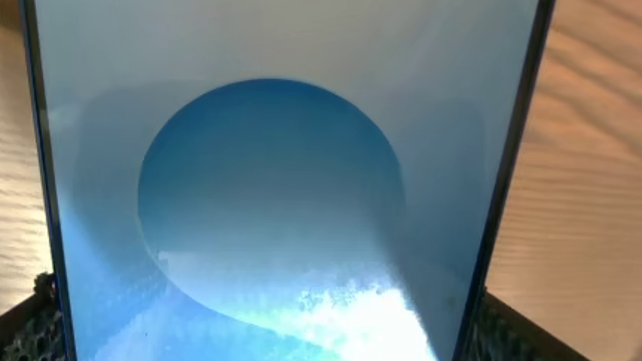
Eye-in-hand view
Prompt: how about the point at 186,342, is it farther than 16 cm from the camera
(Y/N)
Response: N

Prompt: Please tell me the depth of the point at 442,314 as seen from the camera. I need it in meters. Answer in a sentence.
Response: The point at 442,314 sits 0.091 m from the camera.

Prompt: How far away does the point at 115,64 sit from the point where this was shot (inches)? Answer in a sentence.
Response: The point at 115,64 sits 2.6 in from the camera.

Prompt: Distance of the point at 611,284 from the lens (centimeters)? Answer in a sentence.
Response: In this image, the depth of the point at 611,284 is roughly 30.7 cm.

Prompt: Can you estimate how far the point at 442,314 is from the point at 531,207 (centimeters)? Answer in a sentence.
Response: The Euclidean distance from the point at 531,207 to the point at 442,314 measures 17.3 cm.

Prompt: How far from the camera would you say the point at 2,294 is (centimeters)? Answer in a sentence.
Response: The point at 2,294 sits 14.6 cm from the camera.

